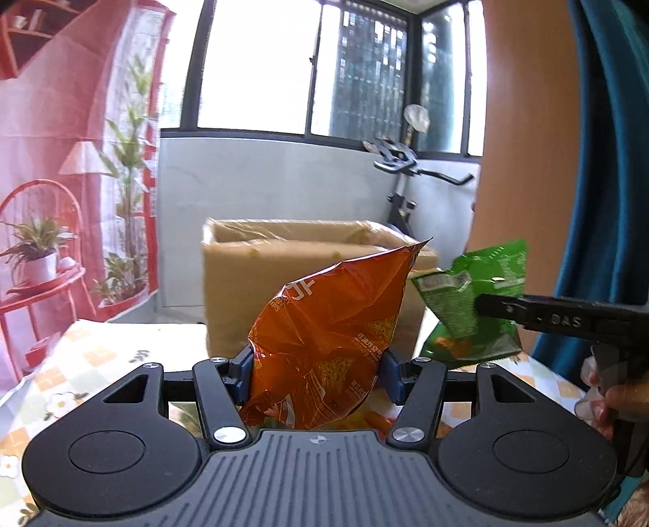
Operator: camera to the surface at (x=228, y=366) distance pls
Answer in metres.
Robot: 0.106 metres.
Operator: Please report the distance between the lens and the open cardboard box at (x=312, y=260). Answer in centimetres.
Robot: I'd estimate 32.9 centimetres.
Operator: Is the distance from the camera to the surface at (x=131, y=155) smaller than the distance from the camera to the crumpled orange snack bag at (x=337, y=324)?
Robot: No.
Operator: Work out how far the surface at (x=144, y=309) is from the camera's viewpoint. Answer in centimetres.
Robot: 140.0 centimetres from the camera.
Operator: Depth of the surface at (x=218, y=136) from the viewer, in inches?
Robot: Roughly 65.4 inches.
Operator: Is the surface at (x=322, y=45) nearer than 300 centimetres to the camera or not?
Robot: Yes.
